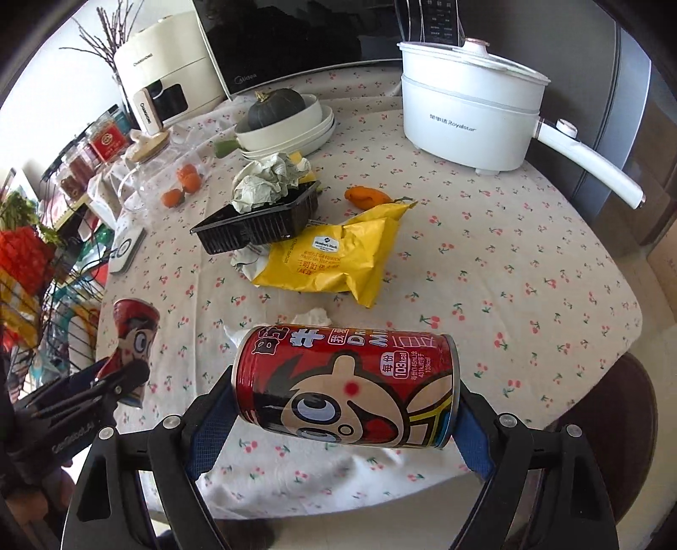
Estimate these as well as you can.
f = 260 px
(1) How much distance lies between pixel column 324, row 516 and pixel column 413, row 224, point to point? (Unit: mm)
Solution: 328mm
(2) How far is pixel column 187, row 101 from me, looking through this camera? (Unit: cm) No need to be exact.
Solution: 37cm
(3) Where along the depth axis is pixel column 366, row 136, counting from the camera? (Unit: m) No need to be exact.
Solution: 0.39m
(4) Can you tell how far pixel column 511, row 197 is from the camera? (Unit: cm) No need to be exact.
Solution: 28cm
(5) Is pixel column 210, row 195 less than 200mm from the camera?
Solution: no
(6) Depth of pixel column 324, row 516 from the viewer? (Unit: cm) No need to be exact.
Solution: 20cm
